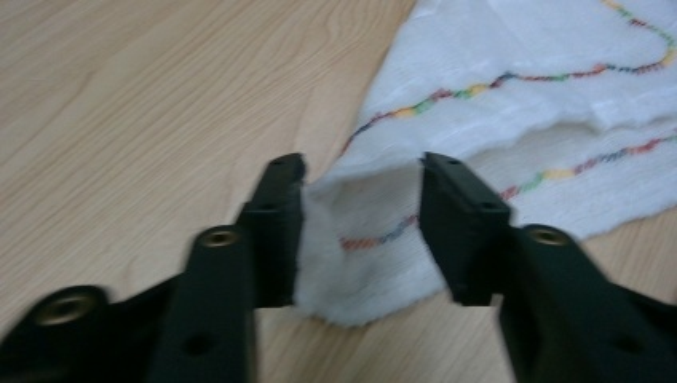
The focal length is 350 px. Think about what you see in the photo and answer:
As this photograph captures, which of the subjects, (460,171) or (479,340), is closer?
(460,171)

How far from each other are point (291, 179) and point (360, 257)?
42mm

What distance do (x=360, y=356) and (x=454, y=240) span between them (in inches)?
2.28

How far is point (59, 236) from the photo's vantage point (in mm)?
136

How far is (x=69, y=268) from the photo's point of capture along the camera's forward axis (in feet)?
0.426

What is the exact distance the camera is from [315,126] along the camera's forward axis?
0.523 ft

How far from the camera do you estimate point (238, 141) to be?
156 mm

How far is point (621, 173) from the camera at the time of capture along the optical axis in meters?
0.149

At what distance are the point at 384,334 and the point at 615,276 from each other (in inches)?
3.57

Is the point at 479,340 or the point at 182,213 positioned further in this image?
the point at 182,213

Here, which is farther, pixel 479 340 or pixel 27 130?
pixel 27 130

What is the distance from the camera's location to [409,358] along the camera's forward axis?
0.384 feet

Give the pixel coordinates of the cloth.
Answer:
[519, 48]

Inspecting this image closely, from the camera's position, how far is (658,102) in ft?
0.536

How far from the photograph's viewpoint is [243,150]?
0.504 ft

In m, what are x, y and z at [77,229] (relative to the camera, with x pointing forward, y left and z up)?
(0.137, 0.104, -0.015)

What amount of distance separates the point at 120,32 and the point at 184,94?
62 mm

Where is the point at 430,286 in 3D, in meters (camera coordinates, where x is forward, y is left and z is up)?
(0.122, -0.032, -0.033)
